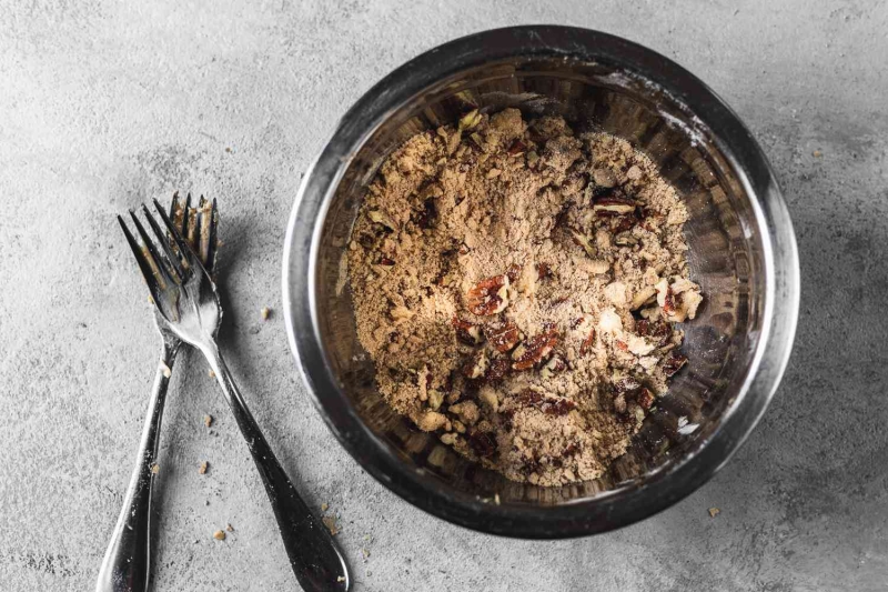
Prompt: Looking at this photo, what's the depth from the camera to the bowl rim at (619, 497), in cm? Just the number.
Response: 37.7

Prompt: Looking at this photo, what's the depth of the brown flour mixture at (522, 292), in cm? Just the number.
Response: 42.4

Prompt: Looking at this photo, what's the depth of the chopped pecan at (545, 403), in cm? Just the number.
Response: 41.8

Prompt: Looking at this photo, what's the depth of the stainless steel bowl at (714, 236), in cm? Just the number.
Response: 40.9

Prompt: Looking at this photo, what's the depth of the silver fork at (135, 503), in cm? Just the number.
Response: 45.3

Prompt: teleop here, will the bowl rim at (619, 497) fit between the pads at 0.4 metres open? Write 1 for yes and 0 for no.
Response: 1

